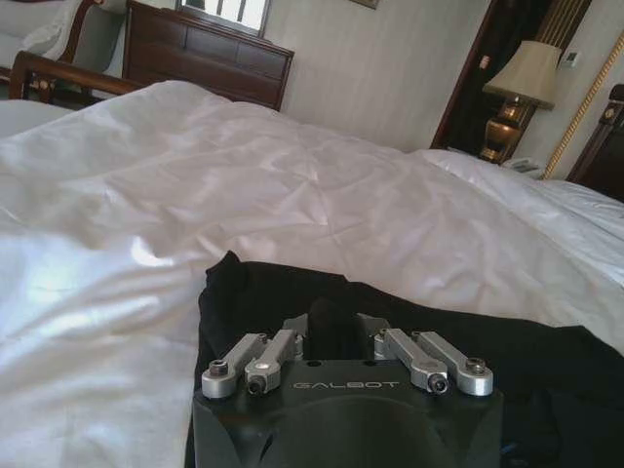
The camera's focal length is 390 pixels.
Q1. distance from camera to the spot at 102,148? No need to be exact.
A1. Somewhere near 23 inches.

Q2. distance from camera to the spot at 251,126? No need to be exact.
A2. Somewhere near 43 inches.

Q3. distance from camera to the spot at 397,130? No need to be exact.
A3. Somewhere near 145 inches.

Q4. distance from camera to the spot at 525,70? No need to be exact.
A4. Somewhere near 88 inches.

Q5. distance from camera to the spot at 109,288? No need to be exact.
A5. Somewhere near 13 inches.

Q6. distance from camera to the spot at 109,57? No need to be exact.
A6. Somewhere near 112 inches.

